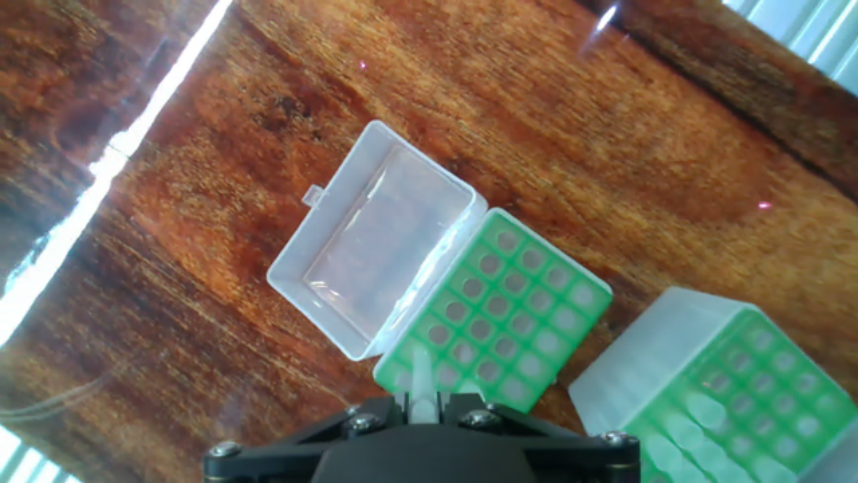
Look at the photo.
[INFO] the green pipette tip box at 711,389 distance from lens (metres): 0.343
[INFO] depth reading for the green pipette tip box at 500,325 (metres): 0.345
